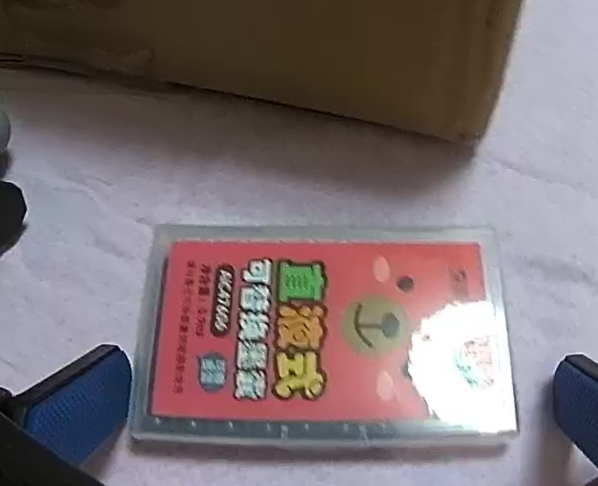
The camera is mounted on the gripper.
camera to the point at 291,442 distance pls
139 mm
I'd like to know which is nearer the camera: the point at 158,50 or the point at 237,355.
the point at 237,355
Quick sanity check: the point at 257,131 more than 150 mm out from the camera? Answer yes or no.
yes
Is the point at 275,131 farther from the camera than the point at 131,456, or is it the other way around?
the point at 275,131
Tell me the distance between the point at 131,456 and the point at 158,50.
112 mm
